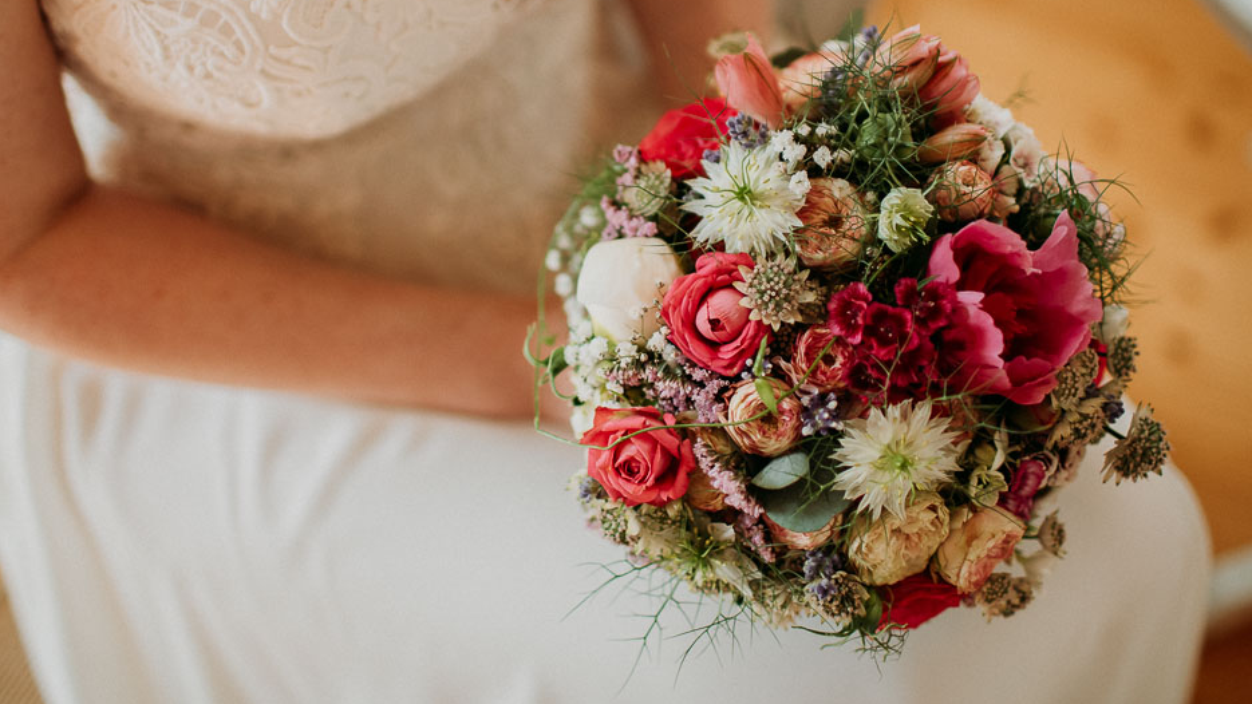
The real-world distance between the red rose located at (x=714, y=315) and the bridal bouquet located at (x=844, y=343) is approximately 4.9cm.
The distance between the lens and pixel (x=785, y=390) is 45.4cm.
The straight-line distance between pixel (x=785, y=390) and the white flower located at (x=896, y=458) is 4.7cm.
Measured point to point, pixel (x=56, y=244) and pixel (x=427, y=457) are 22.7cm apart.
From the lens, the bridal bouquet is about 44.5cm away.
